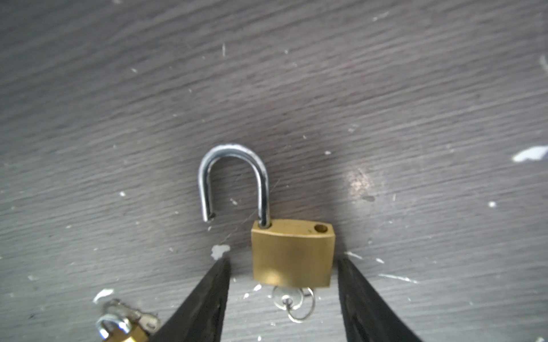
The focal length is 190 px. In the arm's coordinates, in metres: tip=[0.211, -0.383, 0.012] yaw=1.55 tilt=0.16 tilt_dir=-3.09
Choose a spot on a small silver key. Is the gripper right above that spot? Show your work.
Small silver key: at (288, 297)
Going straight down, the gripper lands at: (279, 274)
Error right in the image ≈ 0.004 m
Error up in the image ≈ -0.017 m
Image right, in the arm's axes = (cos(yaw), sin(yaw)) = (cos(1.55), sin(1.55)) = (0.021, 1.000)
Image up, in the arm's axes = (-sin(yaw), cos(yaw)) = (-1.000, 0.021)
Move = error right · image right + error up · image up = 0.004 · (0.021, 1.000) + (-0.017) · (-1.000, 0.021) = (0.017, 0.004) m
Goal = tip + move = (0.211, -0.383) + (0.017, 0.004) = (0.228, -0.379) m
Length of the move = √(0.017² + 0.004²) = 0.017 m
Lined up (within 0.02 m)? 0.017 < 0.02, so yes
